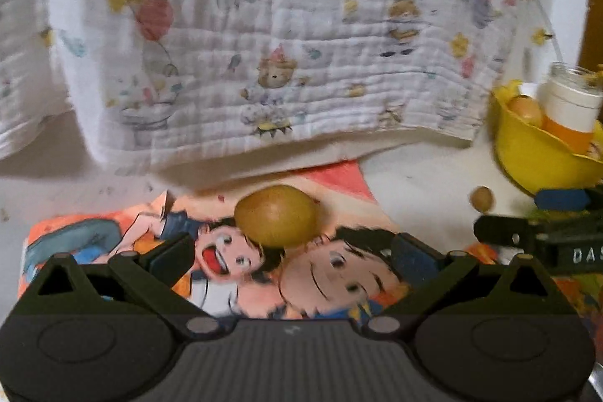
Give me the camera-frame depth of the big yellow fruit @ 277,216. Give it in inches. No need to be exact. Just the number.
10
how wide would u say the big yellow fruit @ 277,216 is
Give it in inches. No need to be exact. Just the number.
3
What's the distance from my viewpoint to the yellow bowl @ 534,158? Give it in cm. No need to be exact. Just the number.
27
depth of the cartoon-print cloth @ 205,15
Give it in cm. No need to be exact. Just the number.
18
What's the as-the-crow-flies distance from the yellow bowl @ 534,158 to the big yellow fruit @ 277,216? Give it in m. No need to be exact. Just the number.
0.30
